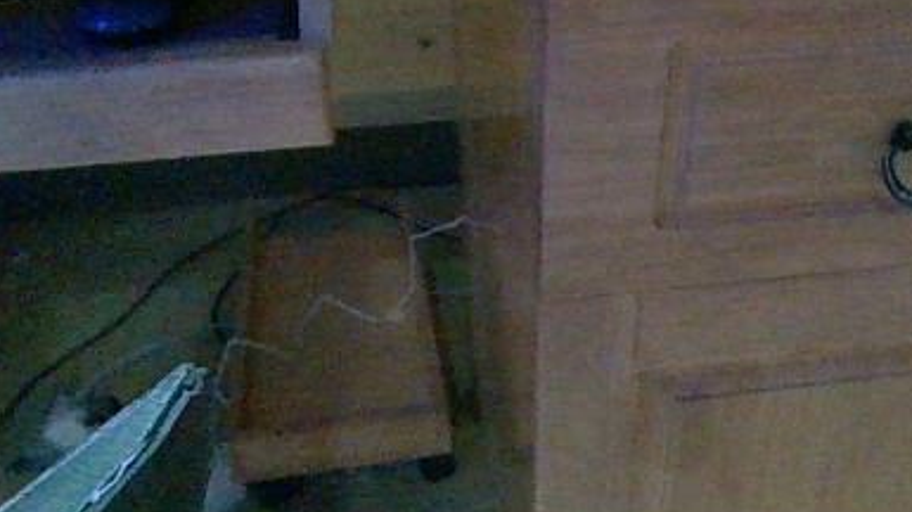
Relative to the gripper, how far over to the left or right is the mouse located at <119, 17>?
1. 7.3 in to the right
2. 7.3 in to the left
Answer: 2
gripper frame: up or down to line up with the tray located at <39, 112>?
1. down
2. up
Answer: 1
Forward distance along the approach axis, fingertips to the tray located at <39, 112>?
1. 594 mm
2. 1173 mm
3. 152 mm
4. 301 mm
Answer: 4
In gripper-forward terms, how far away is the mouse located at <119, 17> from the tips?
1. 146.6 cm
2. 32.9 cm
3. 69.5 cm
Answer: 2
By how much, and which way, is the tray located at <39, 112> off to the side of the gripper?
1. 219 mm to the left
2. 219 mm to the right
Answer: 1
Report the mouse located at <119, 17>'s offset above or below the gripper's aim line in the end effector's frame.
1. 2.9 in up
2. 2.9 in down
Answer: 2
